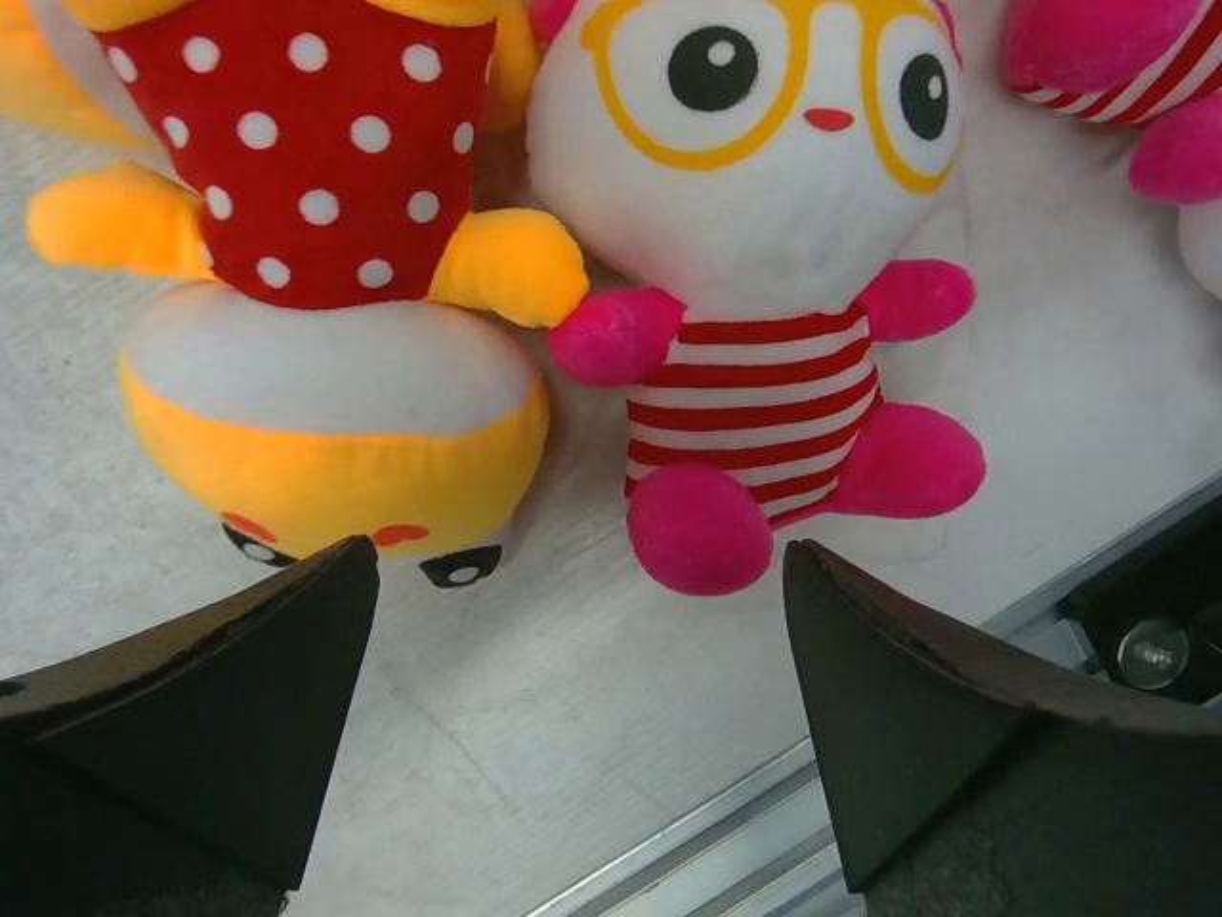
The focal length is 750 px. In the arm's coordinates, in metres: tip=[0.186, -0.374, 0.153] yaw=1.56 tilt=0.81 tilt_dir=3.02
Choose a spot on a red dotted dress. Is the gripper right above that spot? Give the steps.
Red dotted dress: at (319, 119)
Going straight down, the gripper lands at: (557, 485)
Gap right in the image ≈ -0.057 m
Gap up in the image ≈ 0.092 m
Image right, in the arm's axes = (cos(yaw), sin(yaw)) = (cos(1.56), sin(1.56)) = (0.011, 1.000)
Image up, in the arm's axes = (-sin(yaw), cos(yaw)) = (-1.000, 0.011)
Move = gap right × image right + gap up × image up = -0.057 × (0.011, 1.000) + 0.092 × (-1.000, 0.011) = (-0.093, -0.056) m
Goal = tip + move = (0.186, -0.374) + (-0.093, -0.056) = (0.093, -0.430) m
Distance to move = √((-0.093)² + (-0.056)²) = 0.109 m
Lined up (within 0.02 m)? 0.109 ≥ 0.02, so no
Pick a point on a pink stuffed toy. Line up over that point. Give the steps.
Pink stuffed toy: at (1117, 62)
Going straight down, the gripper lands at: (557, 485)
Gap right in the image ≈ 0.160 m
Gap up in the image ≈ 0.131 m
Image right, in the arm's axes = (cos(yaw), sin(yaw)) = (cos(1.56), sin(1.56)) = (0.011, 1.000)
Image up, in the arm's axes = (-sin(yaw), cos(yaw)) = (-1.000, 0.011)
Move = gap right × image right + gap up × image up = 0.160 × (0.011, 1.000) + 0.131 × (-1.000, 0.011) = (-0.129, 0.161) m
Goal = tip + move = (0.186, -0.374) + (-0.129, 0.161) = (0.057, -0.213) m
Distance to move = √((-0.129)² + 0.161²) = 0.206 m
Lined up before moving (within 0.02 m)? 0.206 ≥ 0.02, so no
